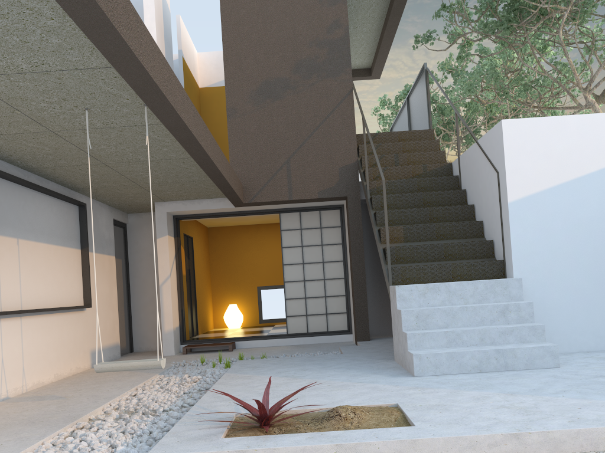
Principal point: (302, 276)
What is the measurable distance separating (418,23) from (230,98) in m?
14.7

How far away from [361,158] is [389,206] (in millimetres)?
1152

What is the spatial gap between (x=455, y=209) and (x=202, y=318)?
17.4ft

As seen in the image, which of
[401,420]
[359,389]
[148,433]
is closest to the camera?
[401,420]

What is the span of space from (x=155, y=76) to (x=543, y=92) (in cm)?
712

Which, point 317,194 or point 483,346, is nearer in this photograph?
point 483,346

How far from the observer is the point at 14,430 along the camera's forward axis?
344 cm

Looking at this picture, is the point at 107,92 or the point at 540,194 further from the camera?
the point at 540,194

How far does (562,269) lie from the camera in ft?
16.1

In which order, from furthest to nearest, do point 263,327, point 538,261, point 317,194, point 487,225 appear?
point 263,327
point 317,194
point 487,225
point 538,261

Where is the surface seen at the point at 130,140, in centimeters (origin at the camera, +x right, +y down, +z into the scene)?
(-147, -116, 448)

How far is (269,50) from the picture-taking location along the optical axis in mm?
7155

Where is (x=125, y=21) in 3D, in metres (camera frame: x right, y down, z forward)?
(-0.84, -1.22, 2.49)

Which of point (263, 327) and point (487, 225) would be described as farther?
point (263, 327)

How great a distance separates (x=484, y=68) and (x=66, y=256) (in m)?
7.95

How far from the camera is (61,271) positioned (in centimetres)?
583

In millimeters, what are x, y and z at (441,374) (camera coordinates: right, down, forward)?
(1106, 785, 4147)

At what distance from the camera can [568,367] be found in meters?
4.14

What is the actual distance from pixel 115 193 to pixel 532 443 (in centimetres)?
569

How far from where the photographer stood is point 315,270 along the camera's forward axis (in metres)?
7.85

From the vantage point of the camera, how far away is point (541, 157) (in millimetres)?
4945

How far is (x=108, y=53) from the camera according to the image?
2586 mm

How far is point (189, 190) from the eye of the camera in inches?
265
